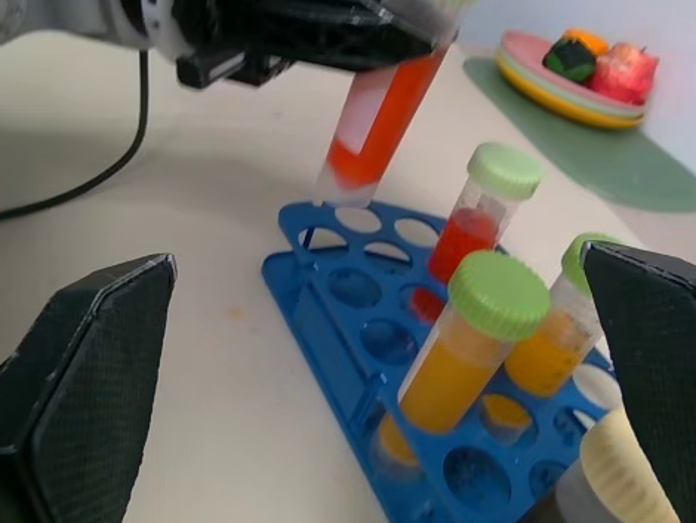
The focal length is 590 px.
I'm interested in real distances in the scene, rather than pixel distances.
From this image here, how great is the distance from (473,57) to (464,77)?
0.274 feet

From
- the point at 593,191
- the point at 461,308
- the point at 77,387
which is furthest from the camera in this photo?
the point at 593,191

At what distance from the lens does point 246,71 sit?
0.268 m

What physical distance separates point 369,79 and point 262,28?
0.052 metres

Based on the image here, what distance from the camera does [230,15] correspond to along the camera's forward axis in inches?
9.17

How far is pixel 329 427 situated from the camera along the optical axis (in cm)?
28.3

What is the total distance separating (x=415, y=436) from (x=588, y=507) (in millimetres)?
74

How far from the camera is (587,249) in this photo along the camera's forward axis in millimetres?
105

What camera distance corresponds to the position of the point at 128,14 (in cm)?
25.2

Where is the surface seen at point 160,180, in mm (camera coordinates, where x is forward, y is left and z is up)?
(377, 123, 54)

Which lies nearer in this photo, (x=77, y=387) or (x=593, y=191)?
(x=77, y=387)

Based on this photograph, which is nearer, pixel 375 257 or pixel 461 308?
pixel 461 308

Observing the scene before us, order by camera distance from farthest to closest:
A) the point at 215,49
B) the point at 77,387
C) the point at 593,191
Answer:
the point at 593,191, the point at 215,49, the point at 77,387

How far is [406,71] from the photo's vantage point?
250 millimetres

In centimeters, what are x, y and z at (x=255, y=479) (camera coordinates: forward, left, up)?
(25.3, 4.0, -9.3)

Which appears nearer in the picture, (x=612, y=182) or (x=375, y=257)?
(x=375, y=257)

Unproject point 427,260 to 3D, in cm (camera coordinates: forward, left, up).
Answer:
(32.2, -4.3, 0.1)

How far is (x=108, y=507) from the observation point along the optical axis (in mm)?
71

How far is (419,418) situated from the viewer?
0.234 meters

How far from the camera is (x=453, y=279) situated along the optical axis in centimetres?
20.6

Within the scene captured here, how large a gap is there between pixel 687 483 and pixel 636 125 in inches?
29.33

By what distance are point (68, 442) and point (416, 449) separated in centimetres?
18.5

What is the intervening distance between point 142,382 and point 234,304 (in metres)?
0.243
